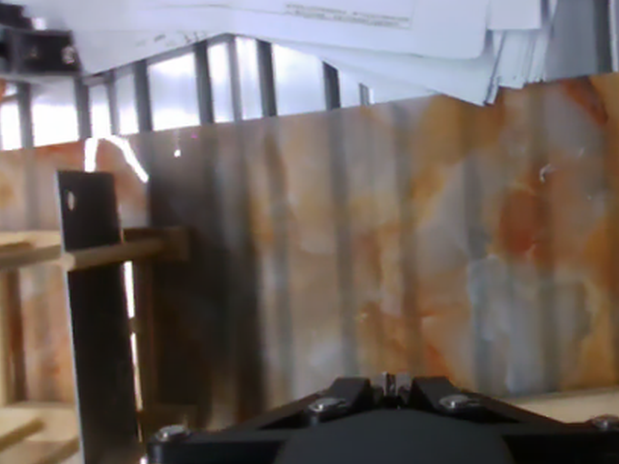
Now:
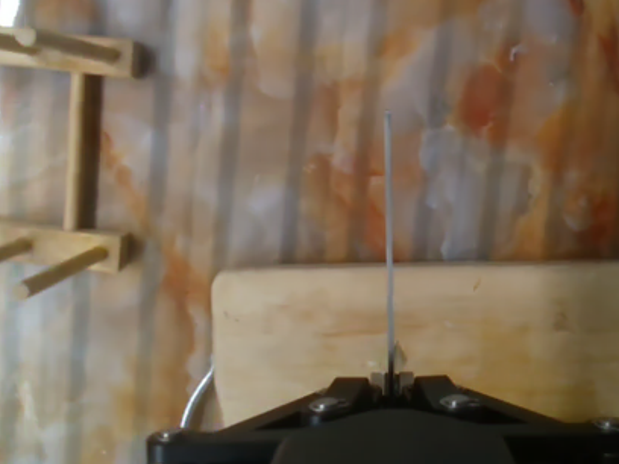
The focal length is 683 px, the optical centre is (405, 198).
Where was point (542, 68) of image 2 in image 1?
[576, 184]
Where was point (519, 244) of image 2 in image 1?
[586, 368]
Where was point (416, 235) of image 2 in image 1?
[477, 371]
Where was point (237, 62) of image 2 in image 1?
[279, 227]
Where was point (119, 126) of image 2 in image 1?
[181, 303]
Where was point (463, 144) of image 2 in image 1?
[509, 272]
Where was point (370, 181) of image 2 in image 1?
[423, 322]
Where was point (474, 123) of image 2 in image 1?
[516, 249]
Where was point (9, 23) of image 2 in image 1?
hidden
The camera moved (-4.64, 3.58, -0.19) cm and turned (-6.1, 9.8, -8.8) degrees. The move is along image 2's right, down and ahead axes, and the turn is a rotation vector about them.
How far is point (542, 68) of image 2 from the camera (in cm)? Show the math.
In image 1: (576, 184)
Lens distortion: small
Corrected for the turn = (576, 184) rotated by (6.1, -9.8, 8.8) degrees = (462, 129)
Parallax in x = 462 - 542 = -80 px
Pixels from centre = 462 - 405 = 57 px
Depth = (focal length · move right - pixels from centre · move ahead) / parallax = (683 · (-4.64) - 57 · (-0.19)) / (-80) = (-3169.12 - (-10.83)) / (-80) = -3158.29 / (-80) = 39.5 cm
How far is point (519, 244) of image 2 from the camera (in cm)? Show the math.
In image 1: (586, 368)
Lens distortion: small
Corrected for the turn = (586, 368) rotated by (6.1, -9.8, 8.8) degrees = (442, 305)
Parallax in x = 442 - 519 = -77 px
Pixels from centre = 442 - 405 = 37 px
Depth = (focal length · move right - pixels from centre · move ahead) / parallax = (683 · (-4.64) - 37 · (-0.19)) / (-77) = (-3169.12 - (-7.03)) / (-77) = -3162.09 / (-77) = 41.1 cm
